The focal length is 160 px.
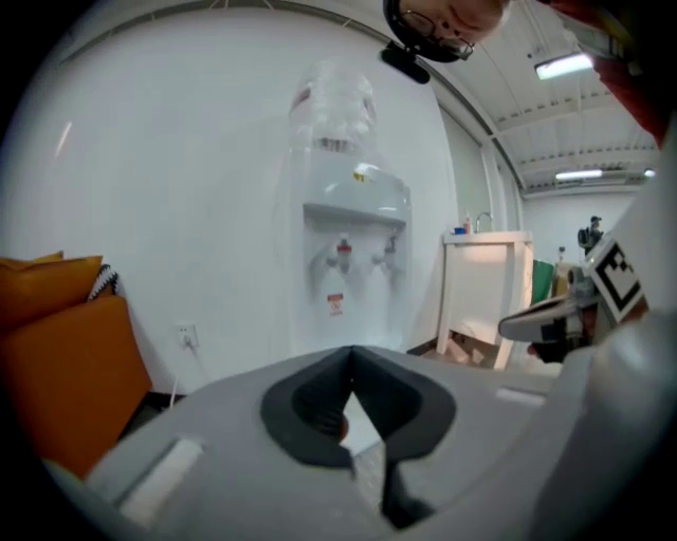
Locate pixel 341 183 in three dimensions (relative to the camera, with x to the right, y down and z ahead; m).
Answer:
(-0.004, -0.148, 0.256)

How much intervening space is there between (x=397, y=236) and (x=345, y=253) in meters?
0.137

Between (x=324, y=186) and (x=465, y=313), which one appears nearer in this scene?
(x=324, y=186)

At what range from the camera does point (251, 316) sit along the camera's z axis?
48.9cm

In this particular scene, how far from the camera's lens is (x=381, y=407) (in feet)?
0.236

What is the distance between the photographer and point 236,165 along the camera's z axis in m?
0.438

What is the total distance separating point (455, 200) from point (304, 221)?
1.190 m

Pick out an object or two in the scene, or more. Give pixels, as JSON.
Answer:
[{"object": "white water dispenser", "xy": [354, 210]}]

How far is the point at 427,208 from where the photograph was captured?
0.822 m

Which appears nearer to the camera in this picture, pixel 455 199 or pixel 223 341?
pixel 223 341

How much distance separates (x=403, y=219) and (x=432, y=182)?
77.1cm

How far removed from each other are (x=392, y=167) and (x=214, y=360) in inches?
45.24

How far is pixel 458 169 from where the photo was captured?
985mm

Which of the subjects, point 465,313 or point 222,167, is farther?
point 465,313

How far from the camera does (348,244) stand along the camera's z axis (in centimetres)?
29.7

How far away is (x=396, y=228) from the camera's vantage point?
0.343 meters

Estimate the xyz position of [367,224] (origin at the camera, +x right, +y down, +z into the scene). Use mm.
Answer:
(48, -89, 310)

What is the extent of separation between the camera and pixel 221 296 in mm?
448
